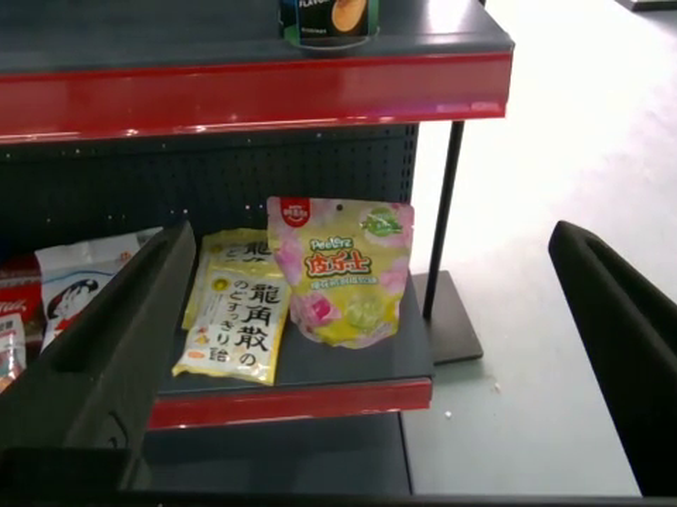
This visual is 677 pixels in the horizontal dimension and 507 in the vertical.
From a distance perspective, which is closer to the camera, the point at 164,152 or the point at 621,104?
the point at 164,152

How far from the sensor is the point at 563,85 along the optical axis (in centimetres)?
203.1

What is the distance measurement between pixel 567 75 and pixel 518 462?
1.758 meters

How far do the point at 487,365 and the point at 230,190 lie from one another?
0.817 meters

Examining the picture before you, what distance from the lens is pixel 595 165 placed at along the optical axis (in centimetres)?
169.8

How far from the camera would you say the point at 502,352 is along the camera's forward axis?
121.7cm

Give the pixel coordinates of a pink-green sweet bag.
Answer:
[339, 268]

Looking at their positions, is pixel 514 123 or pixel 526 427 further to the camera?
pixel 514 123

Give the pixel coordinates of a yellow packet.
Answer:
(234, 324)

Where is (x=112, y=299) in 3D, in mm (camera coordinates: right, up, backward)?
(-46, -9, -93)

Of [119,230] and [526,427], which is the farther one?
[526,427]

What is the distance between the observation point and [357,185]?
2.455ft

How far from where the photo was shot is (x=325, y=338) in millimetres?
629

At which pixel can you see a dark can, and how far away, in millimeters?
[329,21], 275 millimeters

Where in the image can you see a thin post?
(440, 231)

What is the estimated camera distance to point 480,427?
108.9 cm

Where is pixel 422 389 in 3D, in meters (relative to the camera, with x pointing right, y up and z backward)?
(0.110, -0.180, -0.610)

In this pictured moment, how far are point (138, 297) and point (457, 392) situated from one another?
1.156 metres

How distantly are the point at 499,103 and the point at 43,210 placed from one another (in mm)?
723

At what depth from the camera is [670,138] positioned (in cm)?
179.3

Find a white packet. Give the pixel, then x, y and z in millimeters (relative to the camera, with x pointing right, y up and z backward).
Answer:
(82, 288), at (-360, -49, -649)

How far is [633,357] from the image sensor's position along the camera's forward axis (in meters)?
0.091
